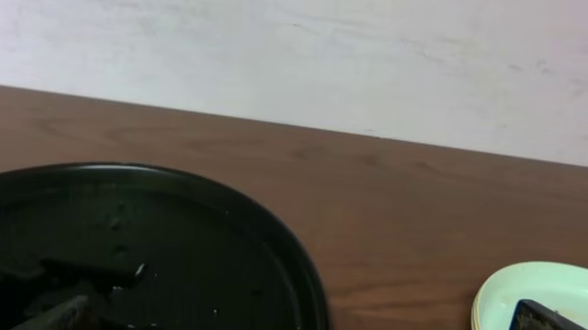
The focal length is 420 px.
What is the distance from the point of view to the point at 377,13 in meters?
0.540

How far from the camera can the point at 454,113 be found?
596mm

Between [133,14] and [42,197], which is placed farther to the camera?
[133,14]

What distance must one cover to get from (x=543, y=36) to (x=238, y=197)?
45.2 cm

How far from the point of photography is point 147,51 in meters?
0.578

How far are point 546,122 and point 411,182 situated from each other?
25.2cm

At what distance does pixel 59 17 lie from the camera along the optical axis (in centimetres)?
56.3

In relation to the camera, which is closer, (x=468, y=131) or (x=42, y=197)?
(x=42, y=197)

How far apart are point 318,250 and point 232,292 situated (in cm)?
9.3

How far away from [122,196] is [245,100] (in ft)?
0.846

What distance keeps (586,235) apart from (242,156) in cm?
39.9

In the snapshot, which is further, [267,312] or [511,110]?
[511,110]

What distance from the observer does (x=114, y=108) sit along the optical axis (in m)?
0.588

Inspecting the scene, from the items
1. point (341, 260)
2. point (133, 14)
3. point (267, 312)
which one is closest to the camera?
point (267, 312)

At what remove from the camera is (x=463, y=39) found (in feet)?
1.800

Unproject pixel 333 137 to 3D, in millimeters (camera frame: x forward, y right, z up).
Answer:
(593, 57, 39)

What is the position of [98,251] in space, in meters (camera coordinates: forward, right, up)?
(0.333, -0.158, -0.070)

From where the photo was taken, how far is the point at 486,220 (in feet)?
1.479

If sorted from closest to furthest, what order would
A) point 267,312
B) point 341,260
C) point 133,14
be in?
point 267,312 < point 341,260 < point 133,14

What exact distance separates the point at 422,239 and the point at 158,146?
0.322 metres

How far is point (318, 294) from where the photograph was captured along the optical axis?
300 millimetres

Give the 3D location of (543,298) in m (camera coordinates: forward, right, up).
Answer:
(0.333, 0.206, -0.110)

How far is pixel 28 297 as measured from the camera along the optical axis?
285 mm
